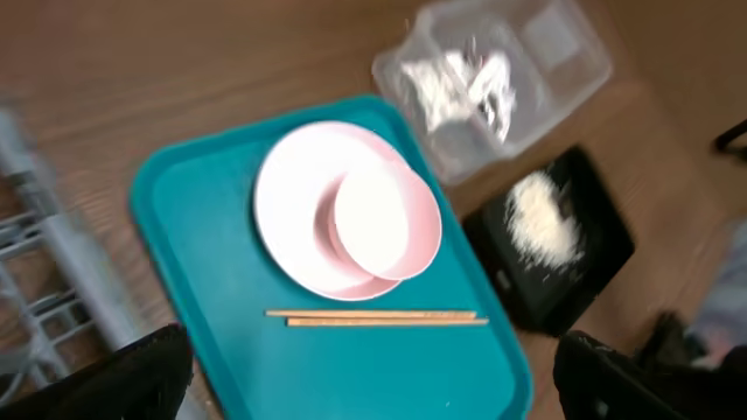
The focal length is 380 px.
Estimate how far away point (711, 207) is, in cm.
83.3
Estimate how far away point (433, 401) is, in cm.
39.1
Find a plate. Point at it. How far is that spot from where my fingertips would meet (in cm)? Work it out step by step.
Where the fingertips would meet: at (370, 345), depth ≈ 9.5 cm
Plate: at (286, 228), depth ≈ 36.0 cm
Forward = object depth − fingertip depth = 36.0 − 9.5 = 26.5 cm
Right of the fingertips ≈ -8.3 cm
Down from the fingertips ≈ -1.8 cm
Straight-line distance = √(forward² + right² + down²) = √(26.5² + (-8.3)² + (-1.8)²) = 27.8 cm
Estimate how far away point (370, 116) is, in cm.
45.1
